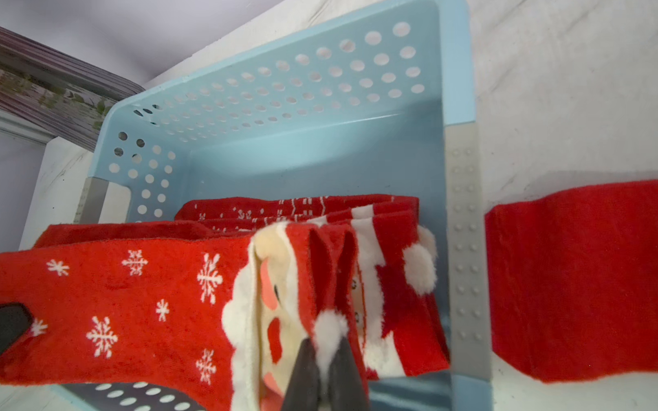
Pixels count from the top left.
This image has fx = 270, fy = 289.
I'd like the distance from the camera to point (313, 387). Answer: 7.3 centimeters.
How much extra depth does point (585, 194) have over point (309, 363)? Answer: 6.2 centimeters.
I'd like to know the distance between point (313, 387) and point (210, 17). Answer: 40.7 centimeters.
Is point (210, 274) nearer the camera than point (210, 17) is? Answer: Yes.
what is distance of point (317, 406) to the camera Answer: 7.2 centimeters.
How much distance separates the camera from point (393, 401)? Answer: 16.5 centimeters.
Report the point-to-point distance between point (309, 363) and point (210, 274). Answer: 9.7 centimeters.
